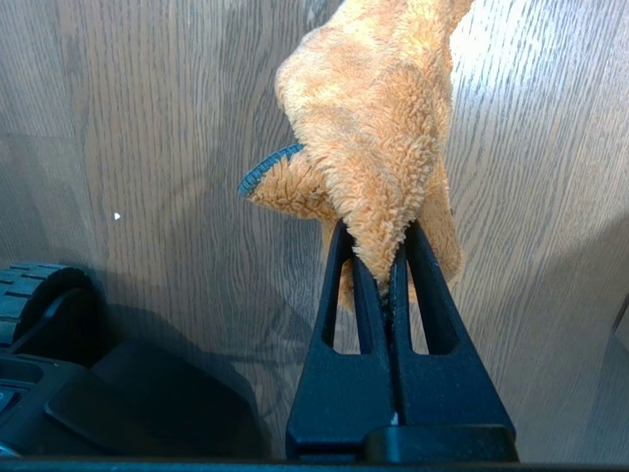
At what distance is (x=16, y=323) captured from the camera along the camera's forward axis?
0.400 meters

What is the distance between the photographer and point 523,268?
460 mm

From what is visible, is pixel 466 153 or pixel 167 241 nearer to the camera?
pixel 466 153

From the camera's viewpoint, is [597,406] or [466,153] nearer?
[466,153]

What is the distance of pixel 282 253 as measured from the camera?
0.477 m

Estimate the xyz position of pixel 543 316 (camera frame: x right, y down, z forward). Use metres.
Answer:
(0.272, 0.096, 0.483)

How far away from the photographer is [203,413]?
464 mm

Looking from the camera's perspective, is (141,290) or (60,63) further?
(141,290)

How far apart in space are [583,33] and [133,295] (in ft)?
1.817

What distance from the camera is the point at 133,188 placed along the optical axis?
46.5cm

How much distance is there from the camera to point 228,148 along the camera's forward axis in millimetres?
435

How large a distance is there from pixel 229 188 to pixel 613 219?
1.356 feet

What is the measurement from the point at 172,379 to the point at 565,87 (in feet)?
1.646

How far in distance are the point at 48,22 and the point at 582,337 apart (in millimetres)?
667

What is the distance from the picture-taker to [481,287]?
0.474 metres

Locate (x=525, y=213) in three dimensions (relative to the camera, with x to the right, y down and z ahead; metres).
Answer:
(0.224, -0.025, 0.434)

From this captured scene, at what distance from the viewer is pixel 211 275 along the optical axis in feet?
1.638
